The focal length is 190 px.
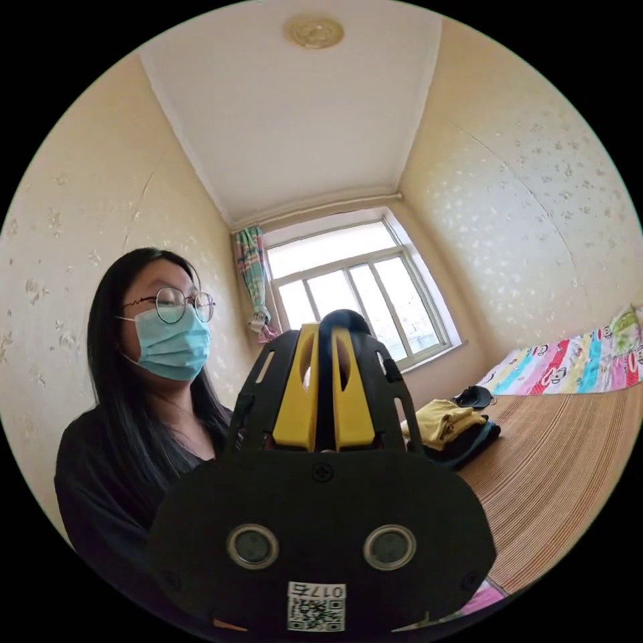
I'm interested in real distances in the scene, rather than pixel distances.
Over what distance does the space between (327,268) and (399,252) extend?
1.061 meters

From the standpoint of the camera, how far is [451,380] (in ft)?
5.798

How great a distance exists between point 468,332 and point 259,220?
2.968m

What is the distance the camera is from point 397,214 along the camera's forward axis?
7.445ft

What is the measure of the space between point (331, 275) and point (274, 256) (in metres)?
0.895

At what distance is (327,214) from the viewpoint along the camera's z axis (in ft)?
7.235

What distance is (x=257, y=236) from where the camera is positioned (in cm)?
207.7

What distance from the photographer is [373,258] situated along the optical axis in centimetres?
241.4

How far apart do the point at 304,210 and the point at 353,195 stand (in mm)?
756

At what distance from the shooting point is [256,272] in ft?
6.483

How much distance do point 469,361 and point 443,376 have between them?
0.420m

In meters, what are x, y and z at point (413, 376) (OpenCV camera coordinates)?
(0.974, 0.509, 1.817)

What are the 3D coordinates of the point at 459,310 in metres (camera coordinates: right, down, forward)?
(1.677, -0.221, 1.914)

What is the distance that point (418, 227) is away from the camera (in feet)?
7.238

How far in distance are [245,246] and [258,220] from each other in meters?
0.452

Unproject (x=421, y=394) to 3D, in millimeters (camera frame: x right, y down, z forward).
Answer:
(1067, 698, 1771)

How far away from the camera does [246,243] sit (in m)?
2.036

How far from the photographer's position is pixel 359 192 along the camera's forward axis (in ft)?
7.337
